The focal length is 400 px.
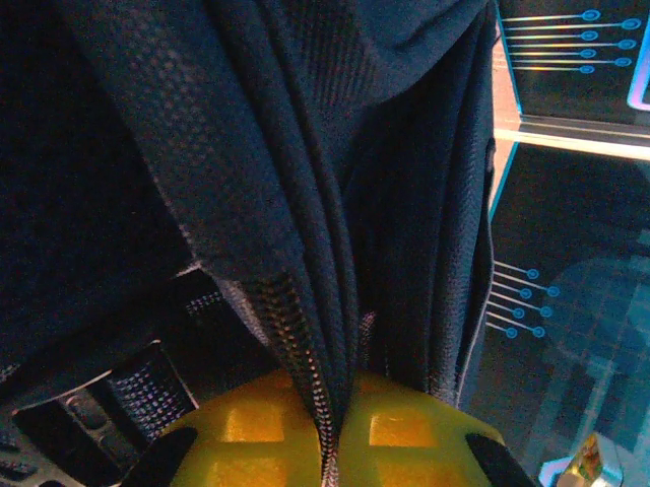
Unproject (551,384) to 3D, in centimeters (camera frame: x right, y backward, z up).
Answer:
(38.0, -65.5, -23.6)

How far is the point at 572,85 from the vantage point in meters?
0.581

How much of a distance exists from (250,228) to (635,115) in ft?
2.478

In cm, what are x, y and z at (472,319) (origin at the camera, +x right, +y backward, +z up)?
(3.3, -8.8, -1.7)

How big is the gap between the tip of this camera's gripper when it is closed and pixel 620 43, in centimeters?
58.2

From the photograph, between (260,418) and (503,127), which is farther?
(503,127)

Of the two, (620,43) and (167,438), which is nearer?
(167,438)

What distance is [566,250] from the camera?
678 millimetres

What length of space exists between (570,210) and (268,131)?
2.528 ft

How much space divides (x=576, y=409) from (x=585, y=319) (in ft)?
0.479

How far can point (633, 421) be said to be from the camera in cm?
59.3

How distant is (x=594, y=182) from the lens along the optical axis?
0.673m

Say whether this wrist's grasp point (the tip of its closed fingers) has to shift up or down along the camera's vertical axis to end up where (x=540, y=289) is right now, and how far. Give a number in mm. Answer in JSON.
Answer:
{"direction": "down", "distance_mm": 48}

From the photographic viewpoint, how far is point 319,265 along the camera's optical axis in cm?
5.8

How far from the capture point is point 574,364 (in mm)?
643

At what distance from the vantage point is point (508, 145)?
69.1 cm

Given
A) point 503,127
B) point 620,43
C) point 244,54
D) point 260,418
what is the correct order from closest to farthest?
1. point 244,54
2. point 260,418
3. point 620,43
4. point 503,127

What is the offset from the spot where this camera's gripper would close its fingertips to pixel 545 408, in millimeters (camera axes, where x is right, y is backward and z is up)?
(367, -560, -242)

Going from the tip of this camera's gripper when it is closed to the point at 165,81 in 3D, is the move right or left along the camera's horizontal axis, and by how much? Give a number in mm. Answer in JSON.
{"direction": "left", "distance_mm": 19}

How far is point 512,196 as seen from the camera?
0.739 m

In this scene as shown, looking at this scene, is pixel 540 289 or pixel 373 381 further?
pixel 540 289

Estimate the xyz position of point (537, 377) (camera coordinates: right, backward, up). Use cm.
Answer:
(36.2, -66.6, -23.0)

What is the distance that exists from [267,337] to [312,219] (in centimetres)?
2.0

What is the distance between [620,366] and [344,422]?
28.85 inches

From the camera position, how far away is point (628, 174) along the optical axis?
650 millimetres

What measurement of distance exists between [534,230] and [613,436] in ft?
1.128

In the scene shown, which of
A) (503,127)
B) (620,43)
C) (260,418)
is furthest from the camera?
(503,127)
